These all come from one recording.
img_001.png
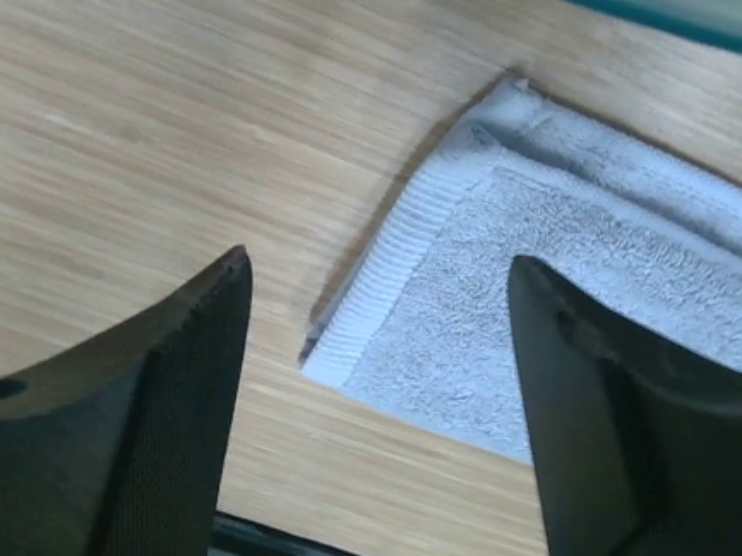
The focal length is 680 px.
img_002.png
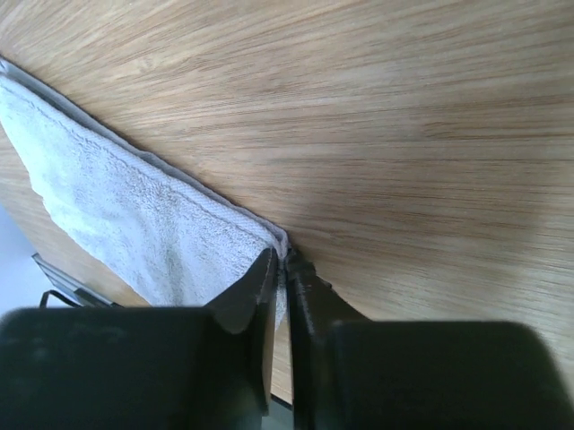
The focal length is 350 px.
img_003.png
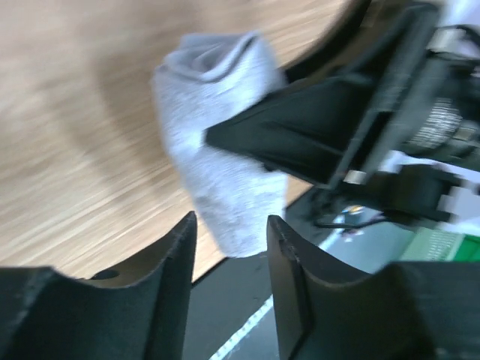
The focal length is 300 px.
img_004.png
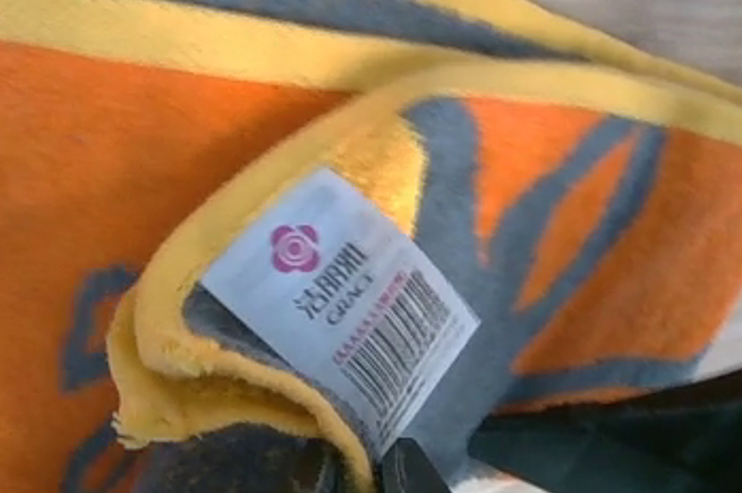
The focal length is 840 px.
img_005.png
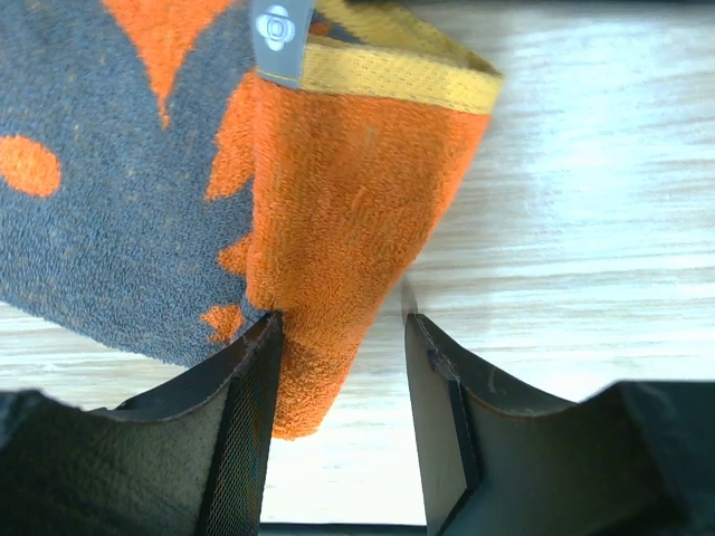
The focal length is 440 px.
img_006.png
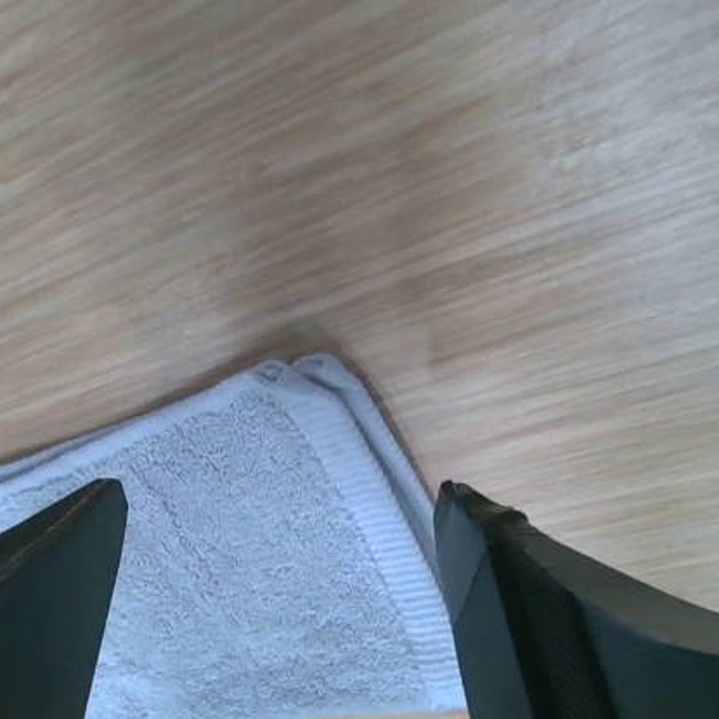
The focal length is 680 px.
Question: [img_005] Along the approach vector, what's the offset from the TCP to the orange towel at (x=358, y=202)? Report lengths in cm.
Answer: 0.9 centimetres

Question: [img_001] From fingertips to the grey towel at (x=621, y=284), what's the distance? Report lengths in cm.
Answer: 9.0 centimetres

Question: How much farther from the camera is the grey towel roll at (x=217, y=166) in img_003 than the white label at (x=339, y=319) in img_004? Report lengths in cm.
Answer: 3.0 centimetres

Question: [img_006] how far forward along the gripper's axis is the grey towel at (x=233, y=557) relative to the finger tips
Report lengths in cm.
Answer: 2.3 centimetres

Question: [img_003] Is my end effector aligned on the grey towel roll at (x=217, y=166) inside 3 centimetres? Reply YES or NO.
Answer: YES

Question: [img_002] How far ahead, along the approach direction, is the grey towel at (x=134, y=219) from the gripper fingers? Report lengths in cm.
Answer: 5.7 centimetres

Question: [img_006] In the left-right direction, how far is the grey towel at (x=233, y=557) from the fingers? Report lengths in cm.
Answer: 1.5 centimetres to the left

